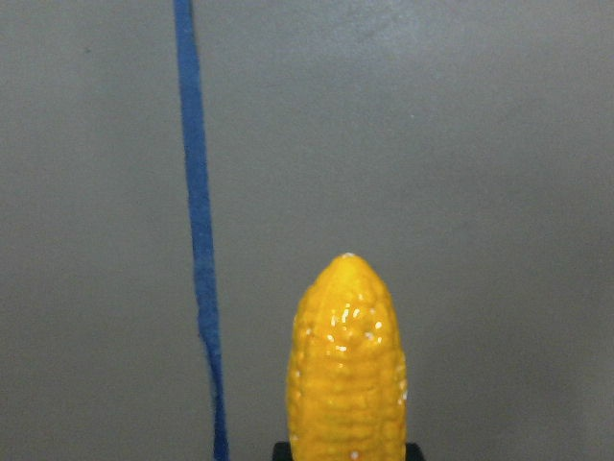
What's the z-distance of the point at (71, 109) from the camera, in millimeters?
203

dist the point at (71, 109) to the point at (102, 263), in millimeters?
72

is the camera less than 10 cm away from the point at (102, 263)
No

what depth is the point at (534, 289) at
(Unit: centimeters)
19.4

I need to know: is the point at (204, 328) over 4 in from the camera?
Yes

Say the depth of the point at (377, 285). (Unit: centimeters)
12.1

